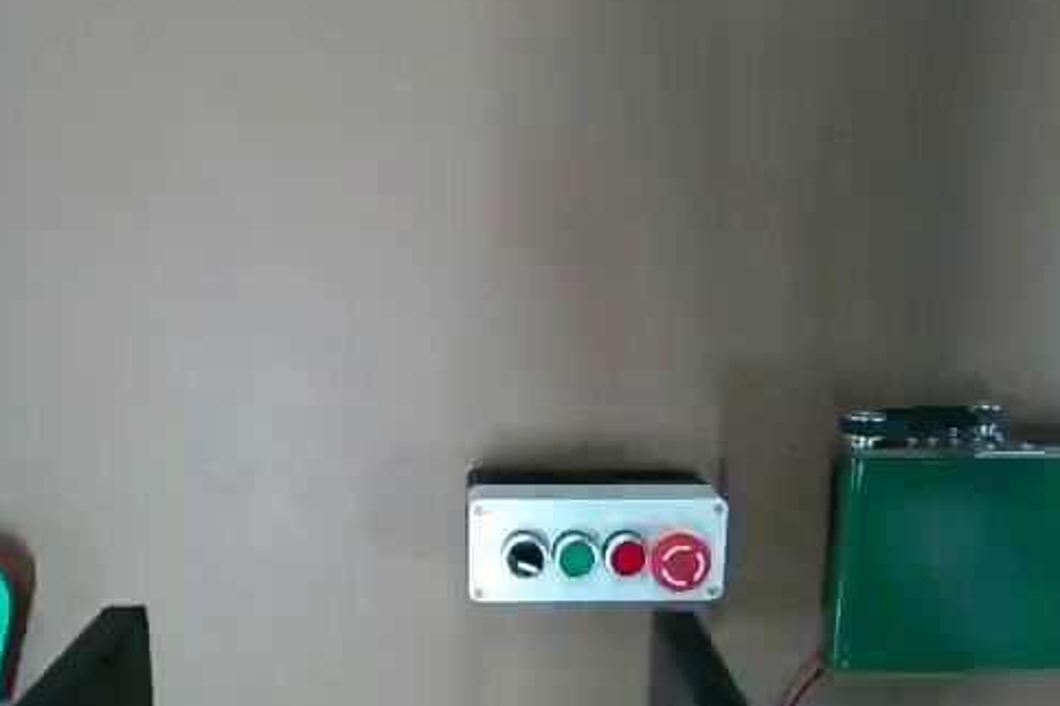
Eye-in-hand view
Sanity check: how long is the control box really? No need to be exact. The overall length of the control box works out to 0.17 meters.
How wide should I open the fingers to get around the control box? No need to be exact. The real-world width of the control box is close to 0.08 meters.
Looking at this photo, what's the depth of the control box? No need to be exact. The control box appears at a camera distance of 0.56 meters.
